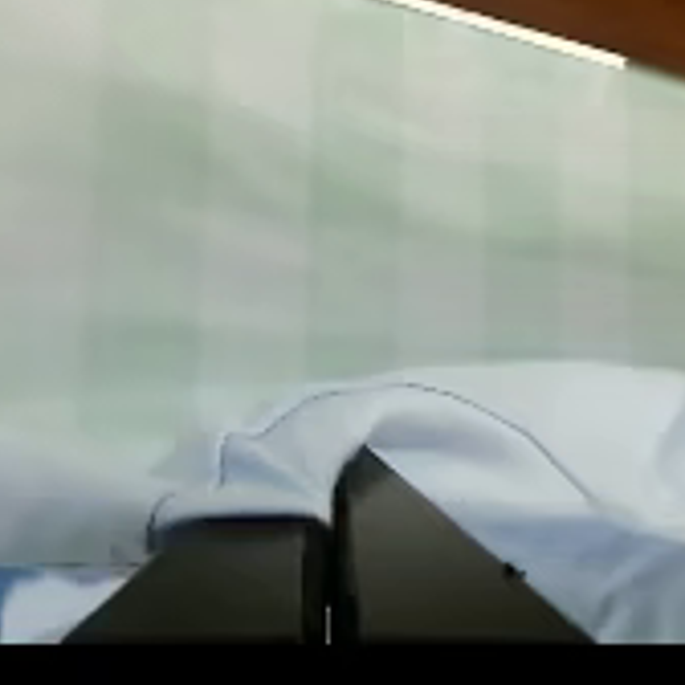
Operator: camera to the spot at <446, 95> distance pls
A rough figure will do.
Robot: 38 centimeters
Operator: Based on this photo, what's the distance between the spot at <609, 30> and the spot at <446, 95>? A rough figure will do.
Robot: 10 centimeters
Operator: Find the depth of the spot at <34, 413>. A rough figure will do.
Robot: 29 centimeters
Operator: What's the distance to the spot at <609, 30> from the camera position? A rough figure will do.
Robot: 42 centimeters
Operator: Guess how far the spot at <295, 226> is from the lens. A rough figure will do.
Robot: 34 centimeters
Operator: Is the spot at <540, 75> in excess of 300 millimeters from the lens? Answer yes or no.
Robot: Yes
